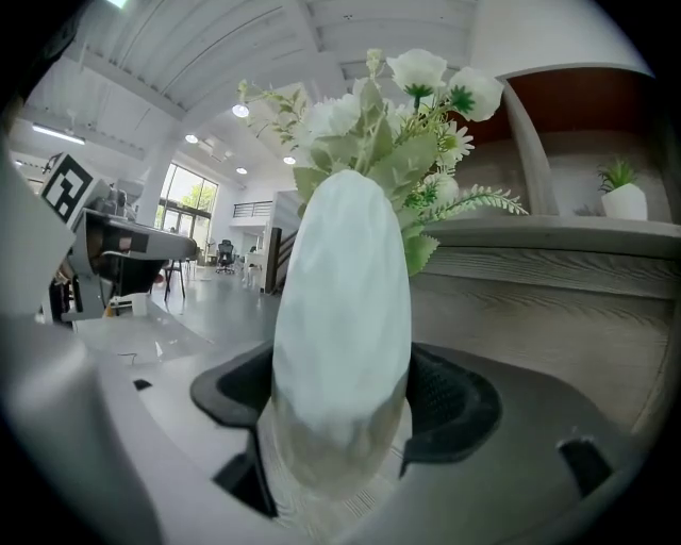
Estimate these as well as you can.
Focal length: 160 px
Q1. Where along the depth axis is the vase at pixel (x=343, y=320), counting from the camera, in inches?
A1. The depth is 2.2 inches.

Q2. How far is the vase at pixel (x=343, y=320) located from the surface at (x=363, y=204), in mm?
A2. Best guess: 47 millimeters.

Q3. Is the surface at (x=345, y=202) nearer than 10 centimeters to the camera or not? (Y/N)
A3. Y

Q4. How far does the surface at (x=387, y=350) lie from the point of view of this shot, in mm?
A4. Estimated at 55 millimeters.

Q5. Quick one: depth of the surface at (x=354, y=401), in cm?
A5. 5.0 centimeters, roughly.

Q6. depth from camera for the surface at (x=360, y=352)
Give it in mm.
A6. About 53 millimeters.

